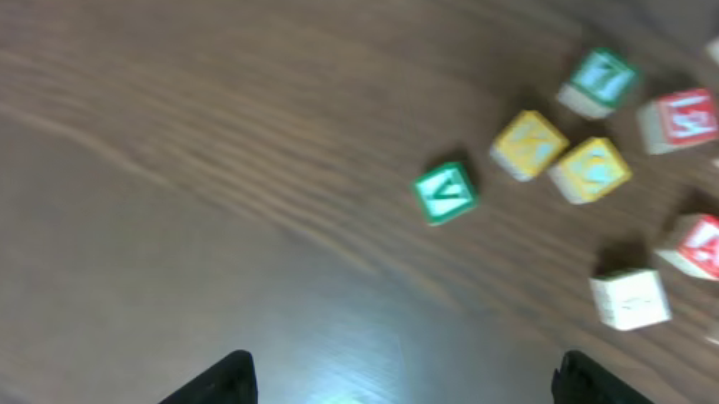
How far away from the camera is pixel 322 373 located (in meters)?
0.318

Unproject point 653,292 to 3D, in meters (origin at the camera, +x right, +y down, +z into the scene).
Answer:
(0.172, 0.053, 0.255)

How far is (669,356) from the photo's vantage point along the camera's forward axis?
0.911 ft

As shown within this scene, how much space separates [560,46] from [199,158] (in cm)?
26.3

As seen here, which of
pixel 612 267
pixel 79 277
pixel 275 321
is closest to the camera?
pixel 612 267

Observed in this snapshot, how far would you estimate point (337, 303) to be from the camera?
0.320 metres

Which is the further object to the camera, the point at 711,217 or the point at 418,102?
the point at 418,102

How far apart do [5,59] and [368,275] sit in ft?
1.066

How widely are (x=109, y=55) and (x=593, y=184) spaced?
0.354 m

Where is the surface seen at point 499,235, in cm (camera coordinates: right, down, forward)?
(9.3, 2.2, 30.3)

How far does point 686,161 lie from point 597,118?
0.064m

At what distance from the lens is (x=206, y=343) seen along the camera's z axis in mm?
334

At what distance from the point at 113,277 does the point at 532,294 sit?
0.296 metres

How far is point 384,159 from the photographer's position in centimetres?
32.1

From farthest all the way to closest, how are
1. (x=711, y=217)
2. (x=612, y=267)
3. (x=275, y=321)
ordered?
(x=275, y=321) > (x=612, y=267) > (x=711, y=217)

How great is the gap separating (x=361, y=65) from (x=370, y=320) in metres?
0.176

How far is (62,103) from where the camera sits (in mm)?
369

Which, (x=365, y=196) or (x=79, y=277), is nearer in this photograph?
(x=365, y=196)

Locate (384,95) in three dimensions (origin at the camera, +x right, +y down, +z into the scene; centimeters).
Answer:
(1.8, -7.4, 32.5)

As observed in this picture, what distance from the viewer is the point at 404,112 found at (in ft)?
1.054

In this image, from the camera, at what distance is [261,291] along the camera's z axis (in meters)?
0.330

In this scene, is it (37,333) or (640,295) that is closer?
(640,295)

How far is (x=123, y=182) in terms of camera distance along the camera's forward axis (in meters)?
0.355
